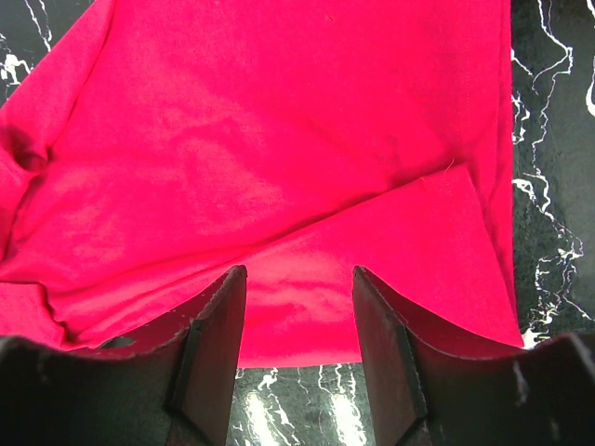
The lateral shift required before the jaws line up with the red cloth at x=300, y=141 is 0.2 cm to the right.
Counting only the direction the gripper points, the red cloth is ahead of the jaw tips by 11.8 cm.
